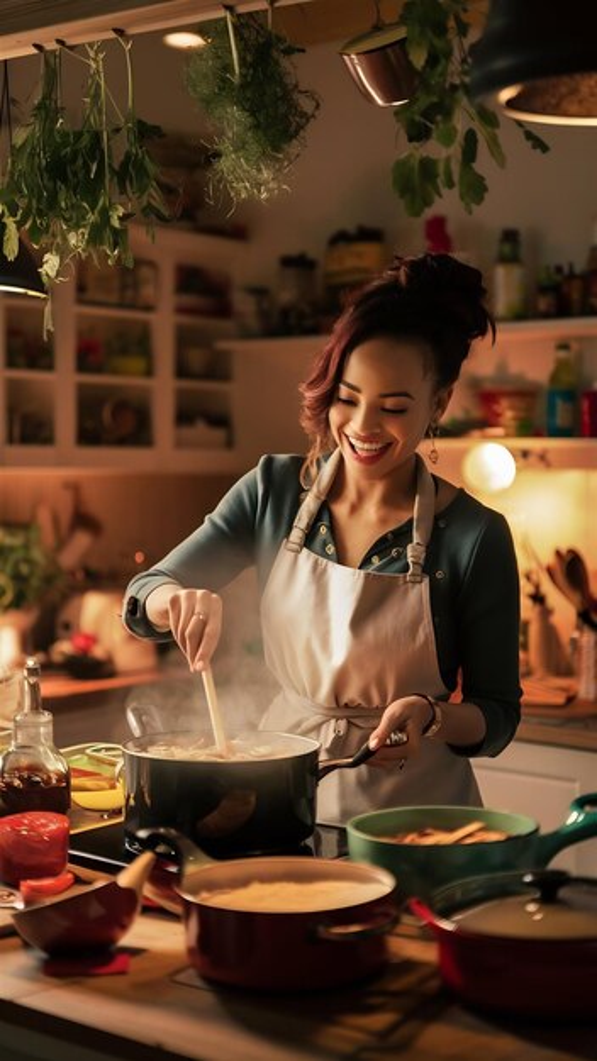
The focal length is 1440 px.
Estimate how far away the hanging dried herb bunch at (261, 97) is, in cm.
217.2
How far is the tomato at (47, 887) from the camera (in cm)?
167.7
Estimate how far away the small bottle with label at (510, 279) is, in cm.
453.5
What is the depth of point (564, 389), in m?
4.477
